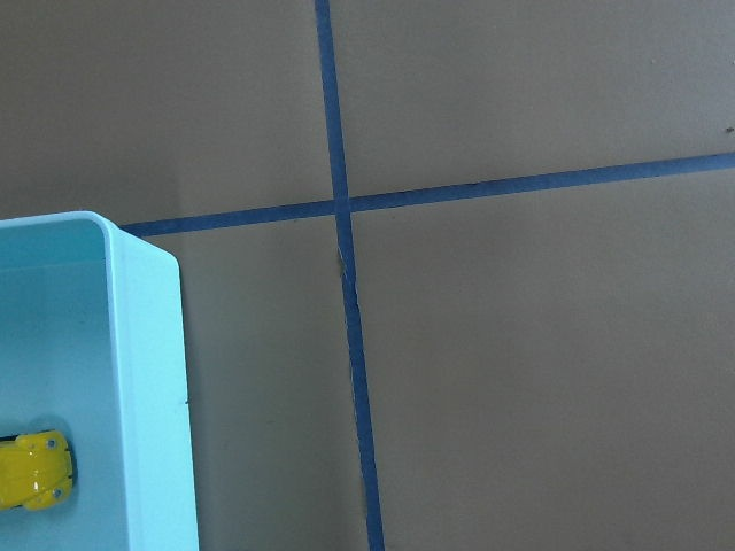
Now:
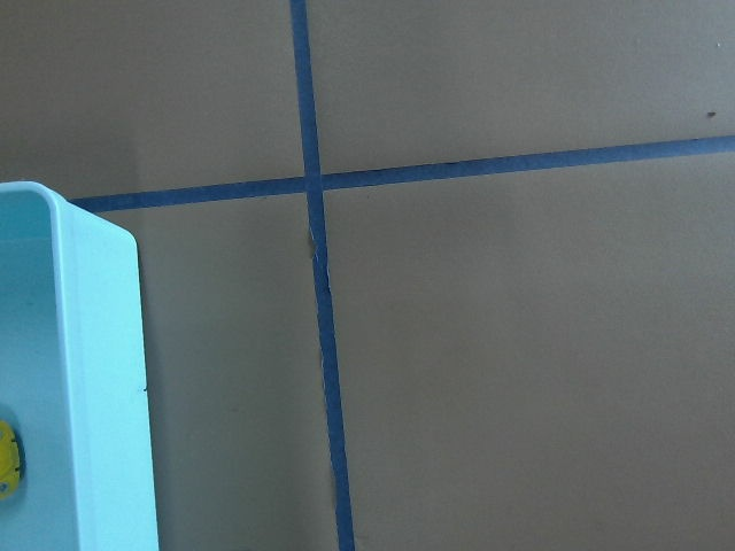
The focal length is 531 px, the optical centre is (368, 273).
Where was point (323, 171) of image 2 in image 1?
[350, 194]
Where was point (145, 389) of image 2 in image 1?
[186, 402]
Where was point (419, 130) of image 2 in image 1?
[441, 153]
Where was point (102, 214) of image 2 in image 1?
[148, 238]
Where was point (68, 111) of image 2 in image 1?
[116, 145]
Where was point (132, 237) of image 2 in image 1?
[175, 259]
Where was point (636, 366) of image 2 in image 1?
[661, 379]
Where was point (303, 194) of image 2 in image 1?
[332, 216]
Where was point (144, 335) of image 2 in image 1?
[185, 351]
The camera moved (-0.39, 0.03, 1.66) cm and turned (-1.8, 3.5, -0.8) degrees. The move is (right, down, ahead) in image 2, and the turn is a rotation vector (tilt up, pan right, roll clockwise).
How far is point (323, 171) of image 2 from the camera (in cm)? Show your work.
Same point in image 1: (350, 194)
Lens distortion: small
With the camera's turn undone = (350, 194) rotated by (1.8, -3.5, 0.8) degrees = (318, 176)
Shift in x = 318 - 323 = -5 px, too small to triangulate
Depth ≈ 34.1 cm
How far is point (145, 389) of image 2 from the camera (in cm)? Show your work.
Same point in image 1: (186, 402)
Lens distortion: small
With the camera's turn undone = (186, 402) rotated by (1.8, -3.5, 0.8) degrees = (149, 384)
Shift in y = 384 - 389 = -5 px, too small to triangulate
Depth ≈ 32.8 cm
